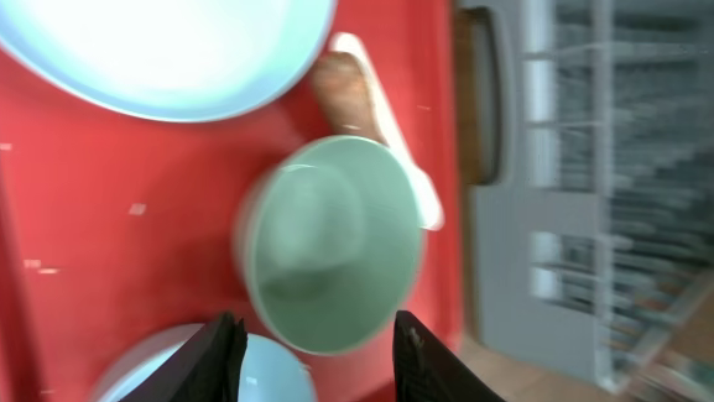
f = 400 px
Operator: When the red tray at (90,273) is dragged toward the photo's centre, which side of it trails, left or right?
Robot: Left.
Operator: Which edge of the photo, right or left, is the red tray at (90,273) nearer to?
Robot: Left.
